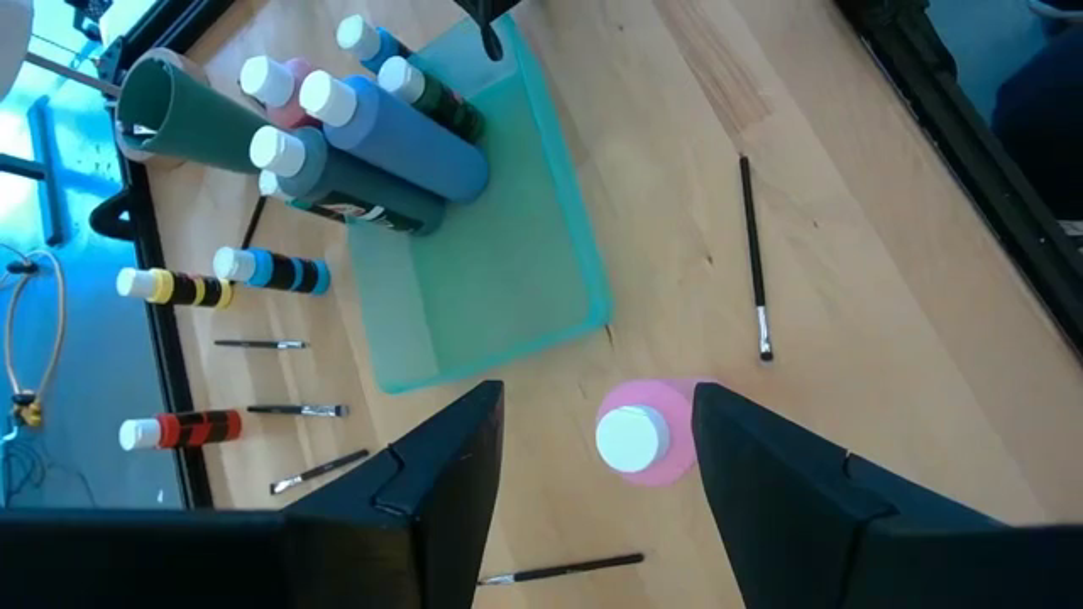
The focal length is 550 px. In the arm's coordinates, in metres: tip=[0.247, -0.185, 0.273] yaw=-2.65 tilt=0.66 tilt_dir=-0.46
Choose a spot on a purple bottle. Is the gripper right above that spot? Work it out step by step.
Purple bottle: at (374, 127)
Where the gripper would land: (740, 405)
Error right in the image ≈ -0.199 m
Error up in the image ≈ 0.178 m
Image right, in the arm's axes = (cos(yaw), sin(yaw)) = (cos(-2.65), sin(-2.65)) = (-0.882, -0.472)
Image up, in the arm's axes = (-sin(yaw), cos(yaw)) = (0.472, -0.882)
Move = error right · image right + error up · image up = -0.199 · (-0.882, -0.472) + 0.178 · (0.472, -0.882) = (0.260, -0.063) m
Target = tip + move = (0.247, -0.185) + (0.260, -0.063) = (0.507, -0.248) m
Distance to move = √(0.260² + (-0.063)²) = 0.268 m
Lined up (within 0.02 m)? 0.268 ≥ 0.02, so no
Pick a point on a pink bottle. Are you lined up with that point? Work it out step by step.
Pink bottle: at (273, 78)
Where the gripper would land: (740, 405)
Error right in the image ≈ -0.264 m
Error up in the image ≈ 0.215 m
Image right, in the arm's axes = (cos(yaw), sin(yaw)) = (cos(-2.65), sin(-2.65)) = (-0.882, -0.472)
Image up, in the arm's axes = (-sin(yaw), cos(yaw)) = (0.472, -0.882)
Move = error right · image right + error up · image up = -0.264 · (-0.882, -0.472) + 0.215 · (0.472, -0.882) = (0.334, -0.065) m
Target = tip + move = (0.247, -0.185) + (0.334, -0.065) = (0.581, -0.250) m
Distance to move = √(0.334² + (-0.065)²) = 0.340 m
Lined up (within 0.02 m)? 0.340 ≥ 0.02, so no
